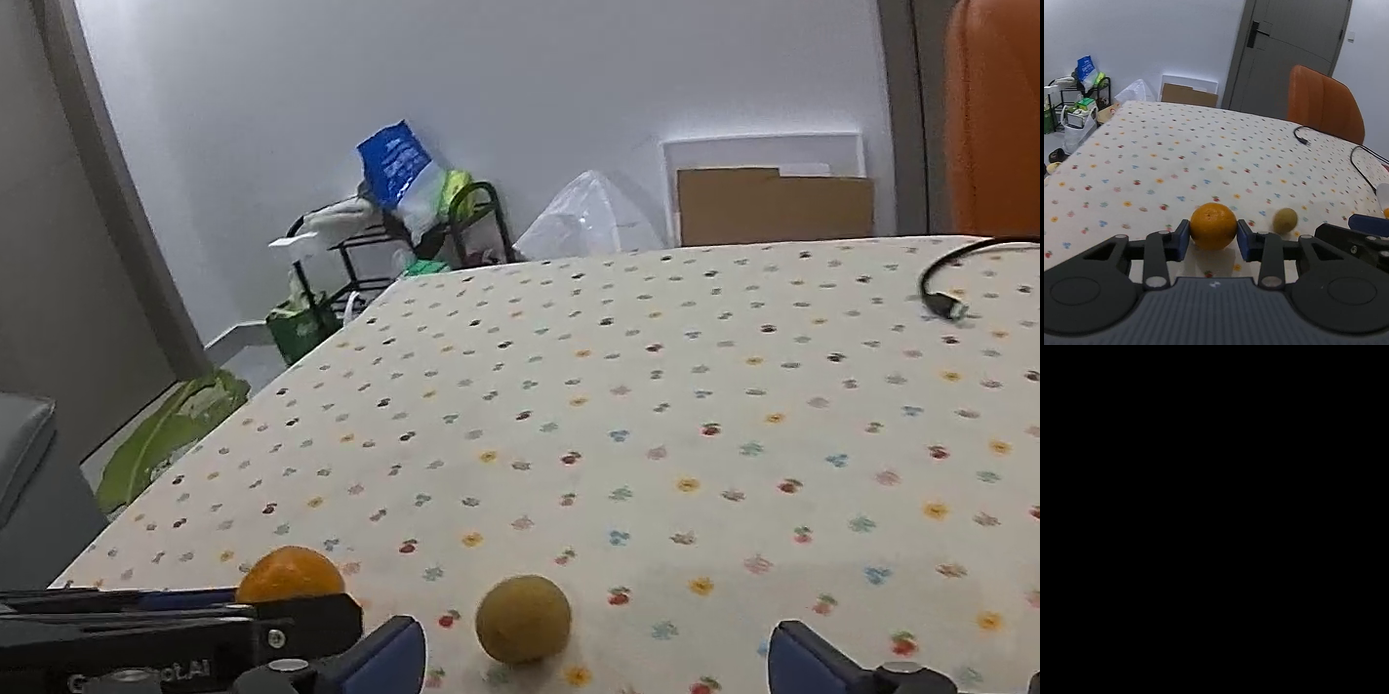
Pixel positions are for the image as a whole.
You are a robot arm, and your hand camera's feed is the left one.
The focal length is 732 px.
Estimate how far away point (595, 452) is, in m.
0.292
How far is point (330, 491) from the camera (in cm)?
31.3
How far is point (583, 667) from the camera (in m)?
0.206
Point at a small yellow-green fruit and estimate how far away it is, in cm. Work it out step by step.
Position in the image: (523, 620)
Endpoints: (475, 627), (572, 613)
Apparent size = √((572 − 475)² + (627 − 613)²) = 98 px
Actual size ≈ 2.9 cm
Distance from the camera = focal length × actual size / apparent size = 732 × 2.9 / 98 = 21.7 cm
